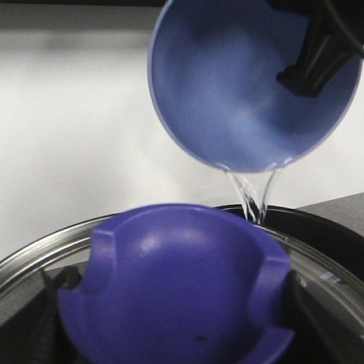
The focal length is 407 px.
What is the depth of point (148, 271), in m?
0.115
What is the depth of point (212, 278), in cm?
11.5
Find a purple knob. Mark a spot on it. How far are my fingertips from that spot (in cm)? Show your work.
Where the fingertips would meet: pixel (175, 298), depth ≈ 11.6 cm
Purple knob: pixel (177, 299), depth ≈ 11.1 cm
Ahead = object depth - fingertip depth = 11.1 - 11.6 = -0.5 cm
Right of the fingertips ≈ 0.0 cm
Down from the fingertips ≈ -0.1 cm
Straight-line distance = √(ahead² + right² + down²) = √((-0.5)² + 0.0² + (-0.1)²) = 0.5 cm
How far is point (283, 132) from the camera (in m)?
0.308
